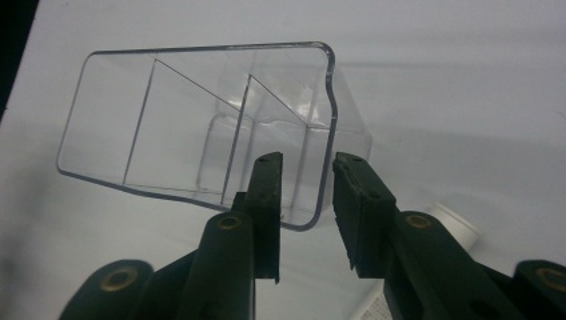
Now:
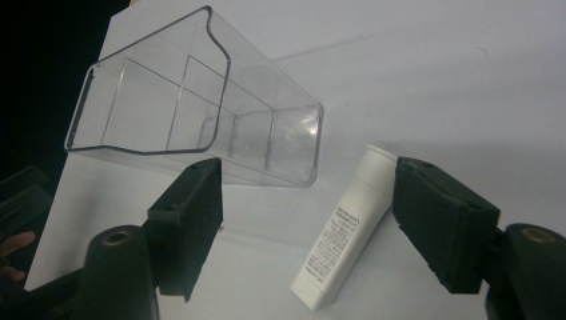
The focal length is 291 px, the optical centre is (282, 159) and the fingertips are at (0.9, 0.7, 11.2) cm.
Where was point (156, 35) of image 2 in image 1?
[223, 51]
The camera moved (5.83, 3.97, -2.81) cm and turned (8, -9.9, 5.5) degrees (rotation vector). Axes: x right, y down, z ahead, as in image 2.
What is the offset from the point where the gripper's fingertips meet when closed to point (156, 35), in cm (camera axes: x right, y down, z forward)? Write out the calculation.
In image 1: (223, 51)
Lens distortion: small
Corrected for the turn = (223, 51) rotated by (-8, 9.9, -5.5) degrees = (268, 100)
Shift in x = 268 − 156 = 112 px
Pixels from centre = 268 − 282 = -14 px
Depth = (focal length × move right − pixels from centre × move ahead) ÷ shift = (291 × 5.83 − (-14) × (-2.81)) ÷ 112 = (1696.53 − 39.34) ÷ 112 = 1657.19 ÷ 112 = 14.8 cm
Right of the camera = (x − centre x) × depth ÷ focal length = (156 − 282) × 14.8 ÷ 291 = -6.4 cm
Down from the camera = (y − centre y) × depth ÷ focal length = (35 − 159) × 14.8 ÷ 291 = -6.3 cm
Offset = (right, down, depth) − fingertips = (-6.4, -6.3, 14.8) − (0.9, 0.7, 11.2) = (-7.3, -7.0, 3.6) cm
Between the fingers? no
